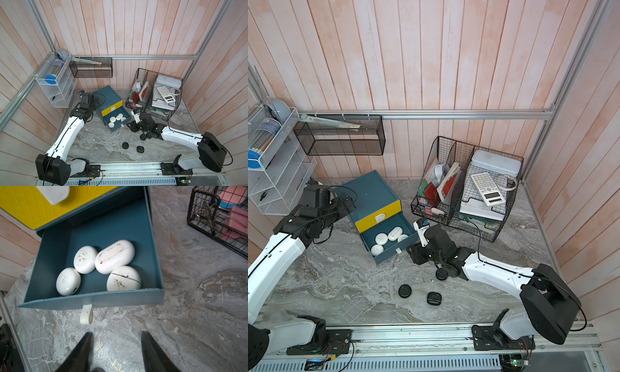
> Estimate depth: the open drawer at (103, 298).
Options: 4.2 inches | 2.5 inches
4.2 inches
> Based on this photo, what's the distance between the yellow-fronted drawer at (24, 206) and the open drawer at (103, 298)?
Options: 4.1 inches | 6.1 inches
6.1 inches
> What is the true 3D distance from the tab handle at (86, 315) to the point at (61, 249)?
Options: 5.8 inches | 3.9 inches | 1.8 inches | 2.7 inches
5.8 inches
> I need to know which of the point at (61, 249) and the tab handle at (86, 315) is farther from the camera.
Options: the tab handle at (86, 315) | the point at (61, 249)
the point at (61, 249)
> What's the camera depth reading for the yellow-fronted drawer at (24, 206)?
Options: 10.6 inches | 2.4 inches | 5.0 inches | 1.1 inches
5.0 inches
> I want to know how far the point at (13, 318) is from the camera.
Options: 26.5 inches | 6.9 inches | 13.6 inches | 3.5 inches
13.6 inches
